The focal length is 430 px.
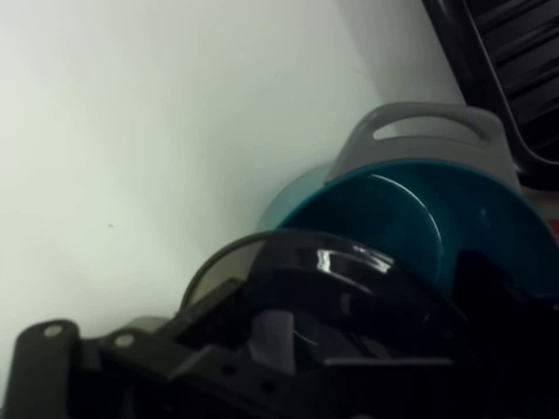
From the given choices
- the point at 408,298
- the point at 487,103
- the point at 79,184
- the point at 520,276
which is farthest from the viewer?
the point at 79,184

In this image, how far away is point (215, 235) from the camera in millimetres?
221

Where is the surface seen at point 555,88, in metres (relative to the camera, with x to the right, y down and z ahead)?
(0.135, -0.059, 0.218)

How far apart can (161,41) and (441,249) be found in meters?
0.171

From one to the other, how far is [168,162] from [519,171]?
0.539 ft

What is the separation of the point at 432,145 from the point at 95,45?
0.163 meters

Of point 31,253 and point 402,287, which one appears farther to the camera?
point 31,253

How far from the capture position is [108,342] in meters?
0.099

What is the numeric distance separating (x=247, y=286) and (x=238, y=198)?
87 mm

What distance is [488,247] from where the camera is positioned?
7.13 inches

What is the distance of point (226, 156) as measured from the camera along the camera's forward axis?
21.5 cm

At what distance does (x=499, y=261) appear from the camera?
0.576ft

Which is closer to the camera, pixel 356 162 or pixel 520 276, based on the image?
pixel 356 162

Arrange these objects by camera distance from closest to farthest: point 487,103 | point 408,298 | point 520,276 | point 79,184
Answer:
1. point 408,298
2. point 520,276
3. point 487,103
4. point 79,184

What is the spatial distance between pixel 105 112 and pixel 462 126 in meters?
0.161

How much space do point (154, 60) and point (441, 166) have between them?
0.143 meters

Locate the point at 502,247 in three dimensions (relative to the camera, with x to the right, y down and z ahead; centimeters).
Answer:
(8.6, 1.5, 17.1)

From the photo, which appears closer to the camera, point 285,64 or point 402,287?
point 402,287

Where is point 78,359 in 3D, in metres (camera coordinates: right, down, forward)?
(-0.045, 0.033, 0.093)

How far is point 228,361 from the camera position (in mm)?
91

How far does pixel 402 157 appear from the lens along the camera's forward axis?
0.138m

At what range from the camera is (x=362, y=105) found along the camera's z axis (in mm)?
215

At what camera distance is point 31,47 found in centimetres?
20.1
